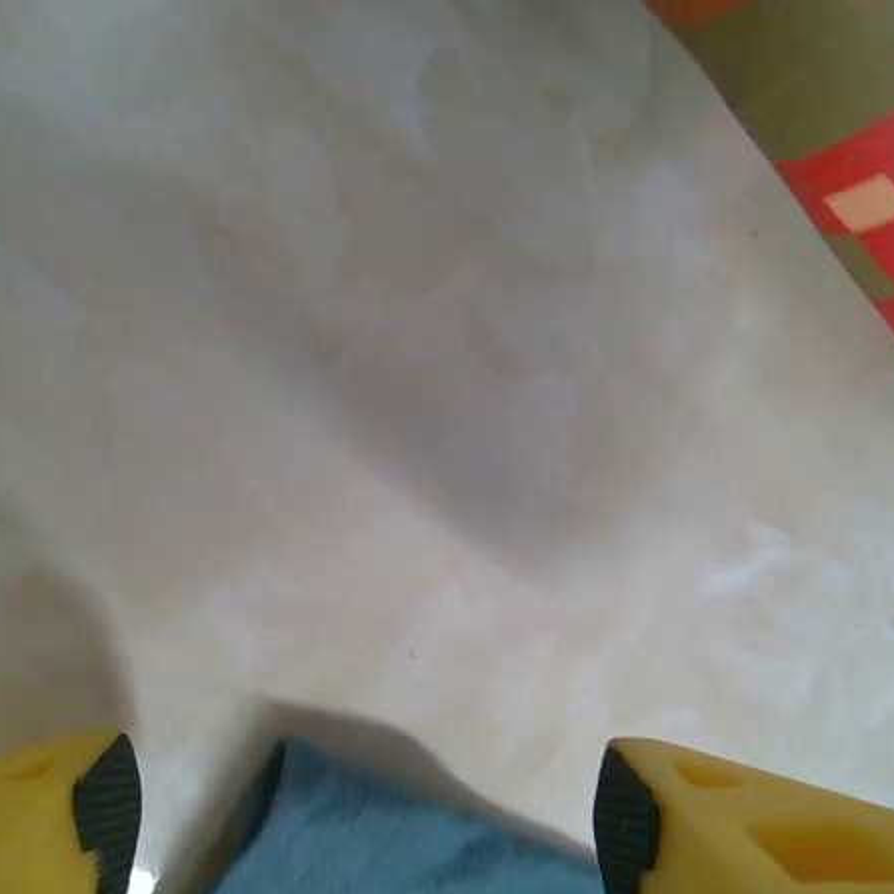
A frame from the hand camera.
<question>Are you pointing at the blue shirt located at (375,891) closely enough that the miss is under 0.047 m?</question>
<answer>yes</answer>
